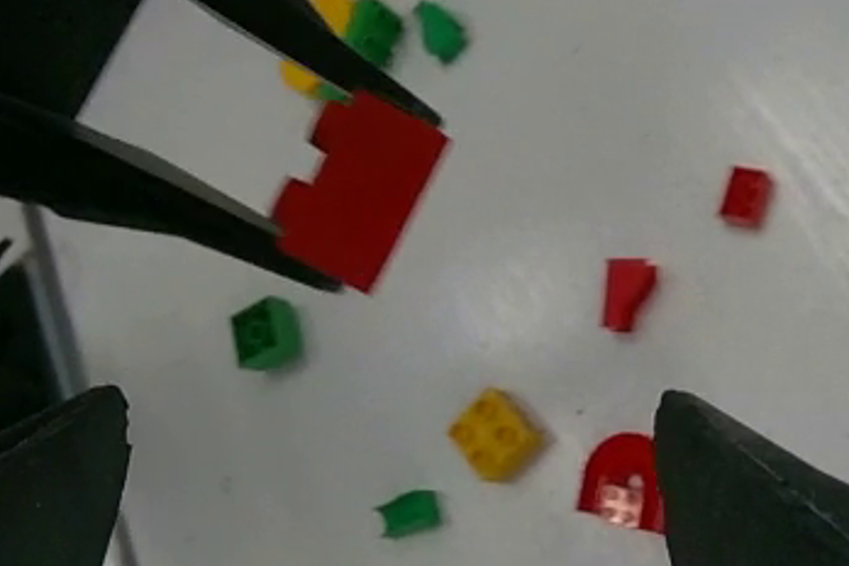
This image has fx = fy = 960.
Query: Of the two objects the green scrap at (442, 28) and the yellow brick at (496, 435), which is at the smaller distance from the gripper's fingertips?
Result: The yellow brick.
Query: Which way should someone move the green brick at (269, 342) so it appears centred left-to-right in the photo, with the camera unchanged?
Result: Right.
